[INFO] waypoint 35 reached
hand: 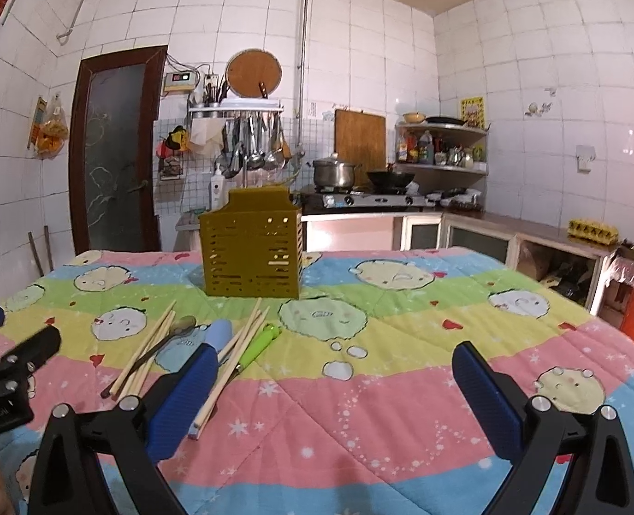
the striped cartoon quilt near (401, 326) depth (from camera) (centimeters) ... 33.0
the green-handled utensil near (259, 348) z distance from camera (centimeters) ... 29.0
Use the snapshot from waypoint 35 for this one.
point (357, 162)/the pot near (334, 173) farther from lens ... point (357, 162)
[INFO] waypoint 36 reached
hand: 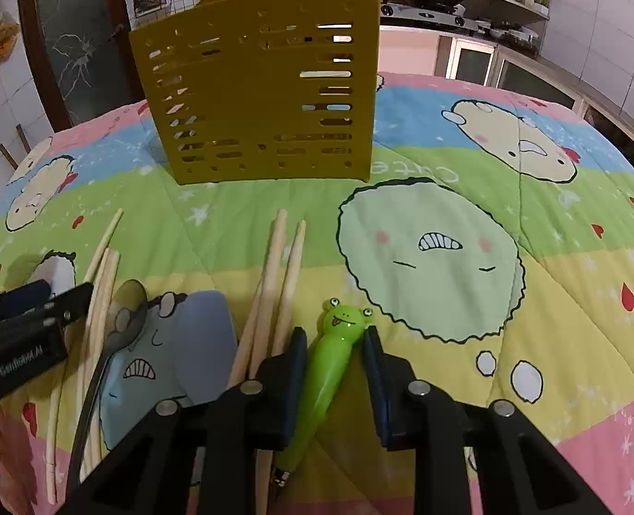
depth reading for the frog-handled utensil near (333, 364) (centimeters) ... 10.9
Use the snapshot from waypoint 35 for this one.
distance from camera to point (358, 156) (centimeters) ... 196.7
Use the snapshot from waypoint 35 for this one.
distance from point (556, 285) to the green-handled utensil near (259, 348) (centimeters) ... 143.9
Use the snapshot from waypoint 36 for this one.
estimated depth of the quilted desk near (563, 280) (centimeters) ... 12.9
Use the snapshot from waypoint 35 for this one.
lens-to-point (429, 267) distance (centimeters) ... 52.3
